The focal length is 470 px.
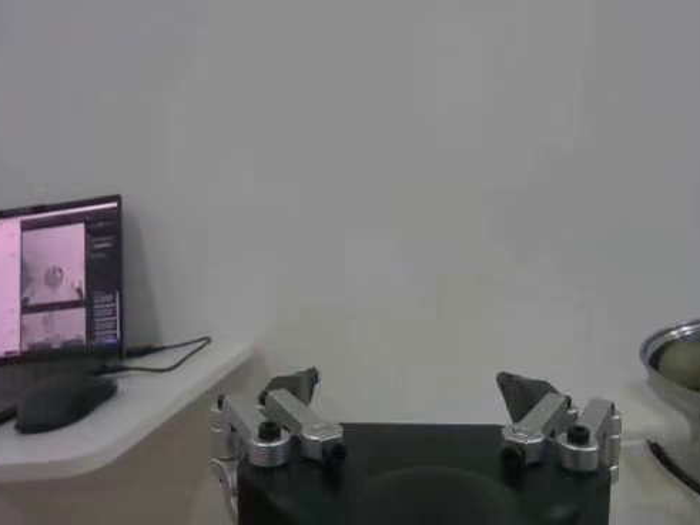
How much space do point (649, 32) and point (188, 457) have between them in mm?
939

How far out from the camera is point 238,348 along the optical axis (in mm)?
709

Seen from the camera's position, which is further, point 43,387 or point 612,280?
point 612,280

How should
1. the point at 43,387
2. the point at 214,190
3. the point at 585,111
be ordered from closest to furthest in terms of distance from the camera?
1. the point at 43,387
2. the point at 585,111
3. the point at 214,190

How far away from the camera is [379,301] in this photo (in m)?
0.70

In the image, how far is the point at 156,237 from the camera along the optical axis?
77.9 centimetres

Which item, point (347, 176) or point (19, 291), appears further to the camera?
point (19, 291)

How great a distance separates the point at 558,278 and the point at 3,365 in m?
0.86

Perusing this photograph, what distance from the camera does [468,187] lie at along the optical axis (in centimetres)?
66.3

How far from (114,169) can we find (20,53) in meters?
0.24

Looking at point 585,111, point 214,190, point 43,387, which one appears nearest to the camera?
point 43,387

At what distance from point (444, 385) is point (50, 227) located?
66.5cm

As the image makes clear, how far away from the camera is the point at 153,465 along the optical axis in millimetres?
814

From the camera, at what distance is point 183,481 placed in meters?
0.81

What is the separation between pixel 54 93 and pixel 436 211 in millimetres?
644

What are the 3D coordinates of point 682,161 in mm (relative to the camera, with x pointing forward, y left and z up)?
(596, -452, 137)

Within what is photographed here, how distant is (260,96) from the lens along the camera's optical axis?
0.72 m

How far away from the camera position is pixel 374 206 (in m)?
0.69

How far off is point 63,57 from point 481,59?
0.66 metres

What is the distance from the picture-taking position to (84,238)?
767mm

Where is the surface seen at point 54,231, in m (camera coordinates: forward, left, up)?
(0.780, 0.463, 0.048)

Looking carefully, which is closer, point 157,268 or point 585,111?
point 585,111

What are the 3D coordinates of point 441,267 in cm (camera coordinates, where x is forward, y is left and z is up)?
(68.1, -13.5, -0.7)
